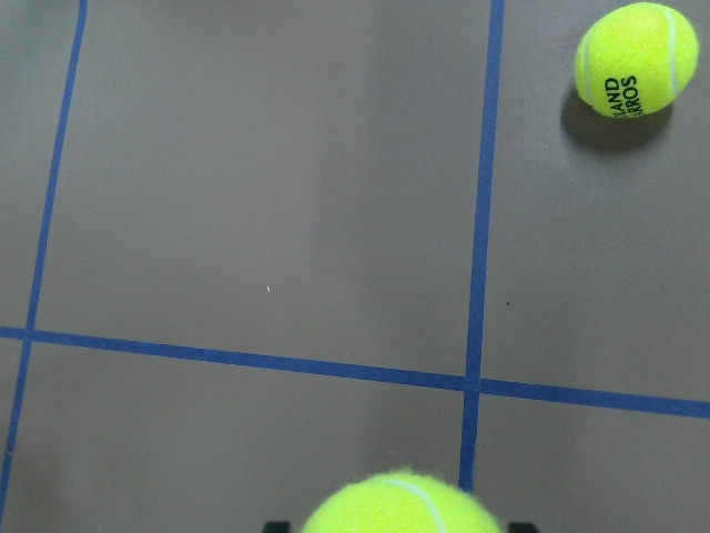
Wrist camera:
<question>Tell which is farther away: the spot at pixel <192, 305> or the spot at pixel <430, 315>.</question>
<answer>The spot at pixel <192, 305>.</answer>
<question>Tell which is farther away: the spot at pixel <78, 503> or the spot at pixel <540, 138>.</question>
<answer>The spot at pixel <78, 503>.</answer>
<question>Tell which is farther away: the spot at pixel <154, 70> or the spot at pixel <666, 200>.</question>
<answer>The spot at pixel <154, 70>.</answer>
<question>What's the range from the camera to the spot at pixel <683, 395>? Roughly is fine.</question>
<answer>Roughly 0.32 m.</answer>
